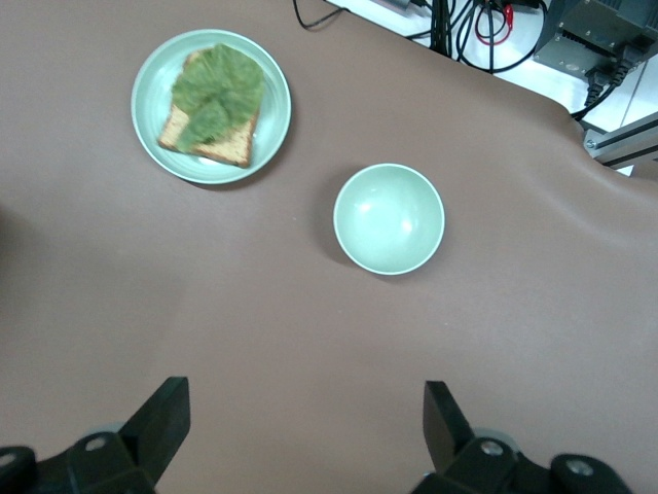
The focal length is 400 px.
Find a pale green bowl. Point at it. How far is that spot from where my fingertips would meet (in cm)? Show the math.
Where the fingertips would meet: at (307, 402), depth ~ 16.4 cm
Pale green bowl: at (389, 215), depth ~ 52.5 cm
Ahead = object depth - fingertip depth = 52.5 - 16.4 = 36.1 cm
Right of the fingertips ~ 8.5 cm
Down from the fingertips ~ -10.9 cm
Distance = sqrt(ahead**2 + right**2 + down**2) = sqrt(36.1**2 + 8.5**2 + (-10.9)**2) = 38.7 cm
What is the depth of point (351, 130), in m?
0.538
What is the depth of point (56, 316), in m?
0.505
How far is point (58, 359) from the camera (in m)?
0.503
